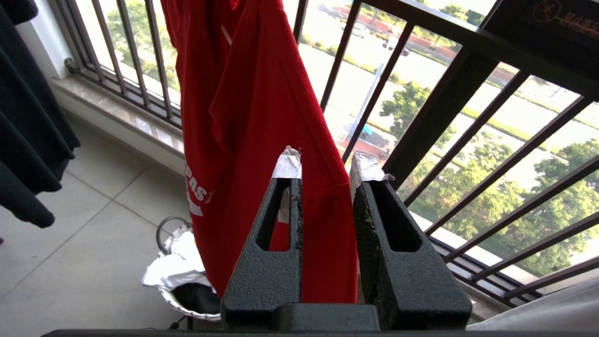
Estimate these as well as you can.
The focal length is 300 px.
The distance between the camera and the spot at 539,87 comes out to 58.4 centimeters.
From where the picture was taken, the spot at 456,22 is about 54.8 centimeters away.
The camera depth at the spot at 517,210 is 73.9 centimeters.
